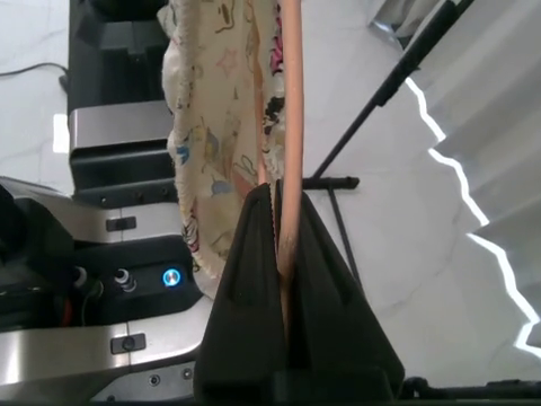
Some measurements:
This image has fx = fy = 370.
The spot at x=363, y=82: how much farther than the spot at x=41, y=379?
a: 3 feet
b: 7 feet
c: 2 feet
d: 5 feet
d: 5 feet
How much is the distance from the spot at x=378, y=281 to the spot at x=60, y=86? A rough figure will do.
4 feet
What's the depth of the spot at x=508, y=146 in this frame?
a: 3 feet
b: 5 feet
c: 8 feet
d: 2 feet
b: 5 feet
